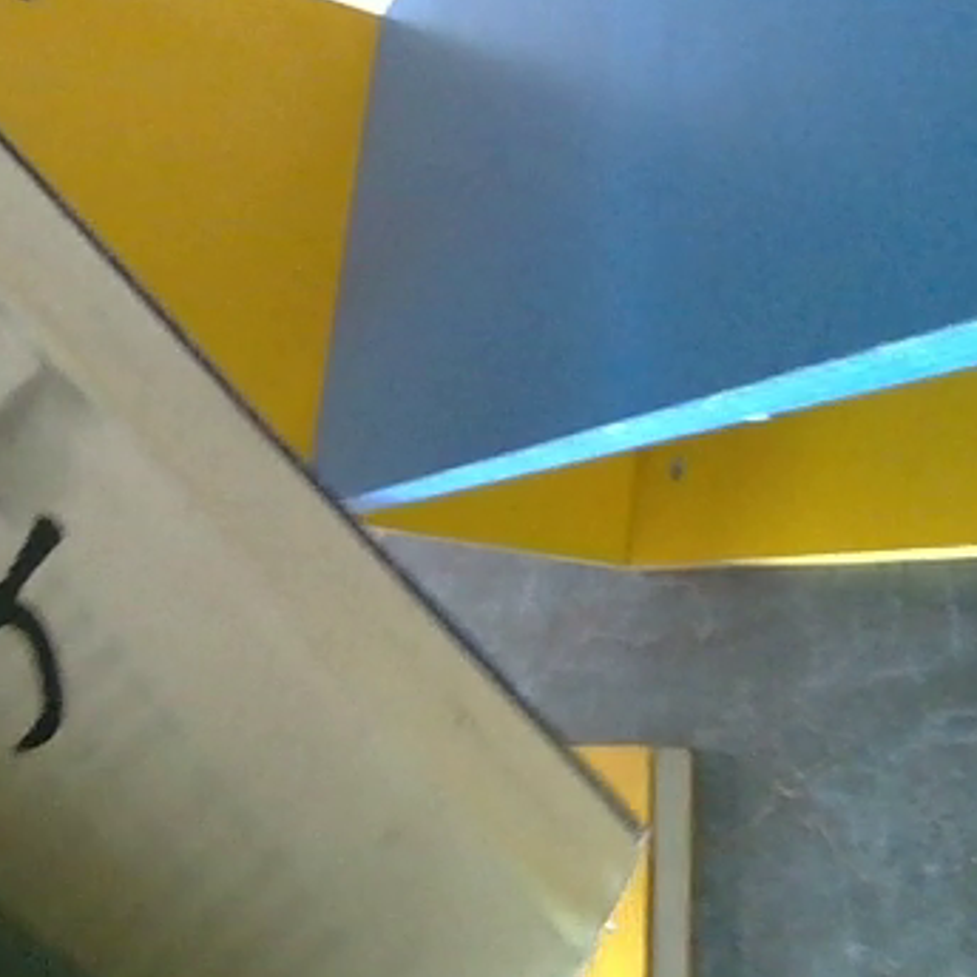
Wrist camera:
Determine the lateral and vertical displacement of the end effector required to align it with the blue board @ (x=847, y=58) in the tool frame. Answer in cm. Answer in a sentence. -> The sideways and vertical offset from the gripper's axis to the blue board @ (x=847, y=58) is 5 cm right and 5 cm up.
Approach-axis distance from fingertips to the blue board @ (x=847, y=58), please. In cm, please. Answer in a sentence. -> Along where the gripper points, the separation between its tips and the blue board @ (x=847, y=58) is 9 cm.
